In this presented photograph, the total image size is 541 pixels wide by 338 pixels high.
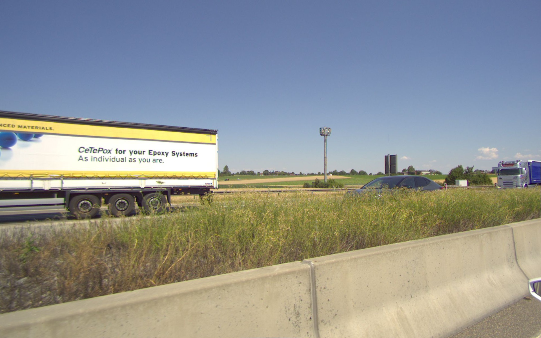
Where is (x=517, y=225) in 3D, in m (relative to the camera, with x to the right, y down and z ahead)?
(3.48, 0.74, 3.95)

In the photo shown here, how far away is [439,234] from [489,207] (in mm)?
2916

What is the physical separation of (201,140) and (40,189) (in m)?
6.58

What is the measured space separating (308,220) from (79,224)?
28.8 feet

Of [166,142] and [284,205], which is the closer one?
[284,205]

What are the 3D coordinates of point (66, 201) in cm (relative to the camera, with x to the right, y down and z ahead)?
(-954, 136, 1285)

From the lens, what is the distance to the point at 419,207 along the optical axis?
4.43m

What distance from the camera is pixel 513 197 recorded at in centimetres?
605

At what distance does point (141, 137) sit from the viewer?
40.5ft

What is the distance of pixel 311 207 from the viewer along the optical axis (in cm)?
419

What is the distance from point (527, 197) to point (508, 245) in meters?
3.51

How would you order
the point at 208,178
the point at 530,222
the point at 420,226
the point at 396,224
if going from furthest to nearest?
the point at 208,178 > the point at 530,222 > the point at 420,226 > the point at 396,224

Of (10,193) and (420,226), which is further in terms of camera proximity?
(10,193)

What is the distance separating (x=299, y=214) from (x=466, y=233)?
77.4 inches

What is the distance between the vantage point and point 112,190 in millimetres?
12057

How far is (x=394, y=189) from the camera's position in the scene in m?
5.38

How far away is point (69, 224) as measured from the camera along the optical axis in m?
8.98

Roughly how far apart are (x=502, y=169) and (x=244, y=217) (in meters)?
44.6

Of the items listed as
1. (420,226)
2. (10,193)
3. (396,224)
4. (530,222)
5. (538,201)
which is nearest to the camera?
(396,224)

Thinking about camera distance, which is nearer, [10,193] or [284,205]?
[284,205]

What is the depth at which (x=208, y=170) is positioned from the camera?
13.9 m

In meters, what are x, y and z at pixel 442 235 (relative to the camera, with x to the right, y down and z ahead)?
(1.88, 0.68, 3.08)

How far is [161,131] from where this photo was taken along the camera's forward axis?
1278 cm
